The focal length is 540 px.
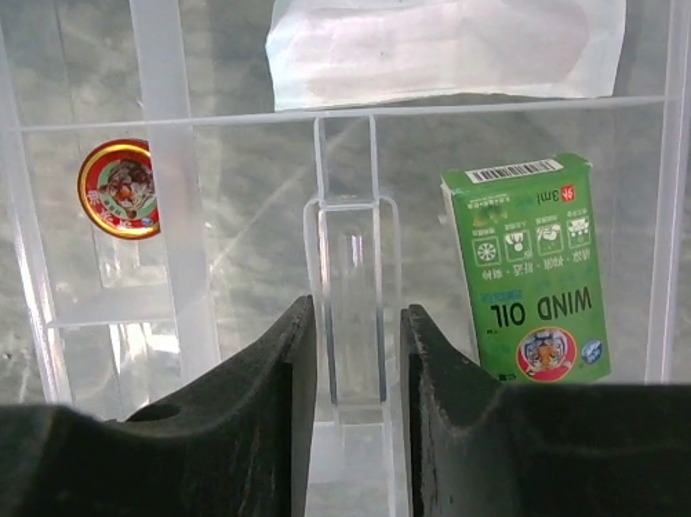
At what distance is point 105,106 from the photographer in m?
0.200

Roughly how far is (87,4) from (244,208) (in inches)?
3.44

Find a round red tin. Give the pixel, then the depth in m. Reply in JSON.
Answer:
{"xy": [117, 189], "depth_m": 0.143}

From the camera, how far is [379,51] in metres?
0.125

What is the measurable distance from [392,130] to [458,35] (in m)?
0.073

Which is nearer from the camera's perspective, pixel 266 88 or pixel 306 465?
pixel 306 465

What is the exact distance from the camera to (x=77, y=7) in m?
0.190

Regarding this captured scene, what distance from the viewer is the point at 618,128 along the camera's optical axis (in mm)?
189

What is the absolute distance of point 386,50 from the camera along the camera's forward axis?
125mm

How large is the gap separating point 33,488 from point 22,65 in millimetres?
207

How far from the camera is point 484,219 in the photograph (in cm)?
12.5

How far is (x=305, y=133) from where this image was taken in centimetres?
19.7

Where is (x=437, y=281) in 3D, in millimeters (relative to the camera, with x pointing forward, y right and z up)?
(212, 37, -9)

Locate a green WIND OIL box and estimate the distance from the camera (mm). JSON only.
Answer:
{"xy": [528, 264], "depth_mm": 126}

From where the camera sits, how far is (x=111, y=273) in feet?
0.725

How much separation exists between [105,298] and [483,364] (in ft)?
0.506

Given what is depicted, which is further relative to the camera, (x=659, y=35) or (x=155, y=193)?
(x=659, y=35)

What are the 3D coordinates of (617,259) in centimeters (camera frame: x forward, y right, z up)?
(20.5, 10.6, -0.1)

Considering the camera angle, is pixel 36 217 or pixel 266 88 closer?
pixel 266 88
